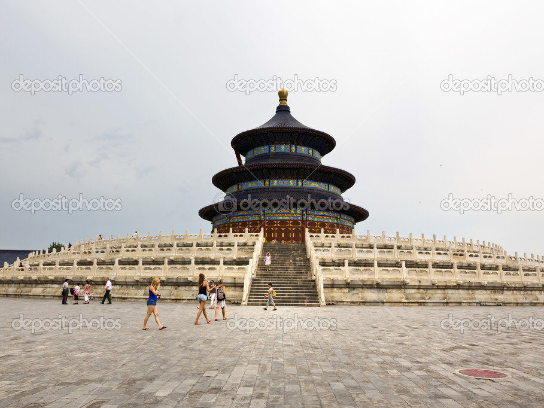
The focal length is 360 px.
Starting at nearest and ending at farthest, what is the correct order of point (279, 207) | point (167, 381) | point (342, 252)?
point (167, 381)
point (342, 252)
point (279, 207)

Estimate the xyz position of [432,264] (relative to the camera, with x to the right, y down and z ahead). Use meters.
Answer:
(10.57, 4.00, 23.36)

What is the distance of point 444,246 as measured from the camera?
2906 centimetres

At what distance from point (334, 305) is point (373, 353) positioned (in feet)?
35.6

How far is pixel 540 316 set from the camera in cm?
1521

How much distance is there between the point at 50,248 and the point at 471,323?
80679 mm

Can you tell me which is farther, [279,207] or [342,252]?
[279,207]

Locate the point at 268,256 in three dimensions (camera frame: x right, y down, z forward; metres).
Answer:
(-0.21, 3.30, 22.42)

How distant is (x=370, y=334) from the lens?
10.1 metres

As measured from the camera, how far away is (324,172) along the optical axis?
44369mm

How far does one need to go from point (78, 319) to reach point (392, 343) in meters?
11.0

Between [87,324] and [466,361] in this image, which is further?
[87,324]

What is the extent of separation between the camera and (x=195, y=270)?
805 inches

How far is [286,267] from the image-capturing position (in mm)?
23123

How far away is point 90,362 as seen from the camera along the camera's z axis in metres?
6.95

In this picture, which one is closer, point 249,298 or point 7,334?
point 7,334

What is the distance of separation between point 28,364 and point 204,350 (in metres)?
3.30

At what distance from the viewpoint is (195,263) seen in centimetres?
2355

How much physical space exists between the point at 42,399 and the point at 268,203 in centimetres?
3637

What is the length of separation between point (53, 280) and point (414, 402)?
25.6m

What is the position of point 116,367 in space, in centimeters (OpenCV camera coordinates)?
(-284, 299, 666)

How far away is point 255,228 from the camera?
132ft

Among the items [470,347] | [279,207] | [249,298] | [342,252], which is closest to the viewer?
[470,347]
